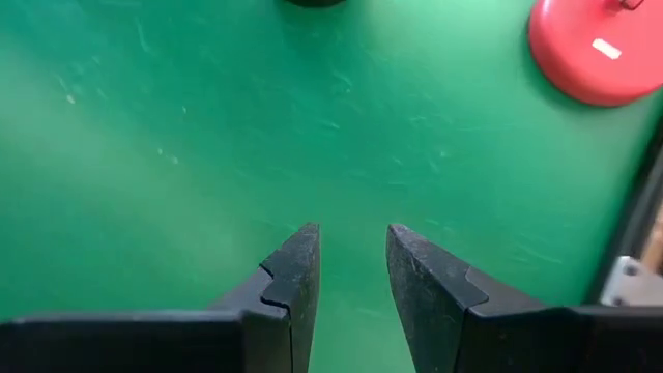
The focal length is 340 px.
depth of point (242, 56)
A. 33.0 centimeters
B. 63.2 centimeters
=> A.
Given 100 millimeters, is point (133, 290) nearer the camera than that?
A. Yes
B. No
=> B.
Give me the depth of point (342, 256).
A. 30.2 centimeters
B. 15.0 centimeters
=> A.
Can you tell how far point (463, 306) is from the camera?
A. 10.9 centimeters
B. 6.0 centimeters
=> B.
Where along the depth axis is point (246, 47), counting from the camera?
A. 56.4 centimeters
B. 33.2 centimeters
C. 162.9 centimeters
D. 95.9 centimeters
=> B.
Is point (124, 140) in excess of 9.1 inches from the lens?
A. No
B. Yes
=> B.
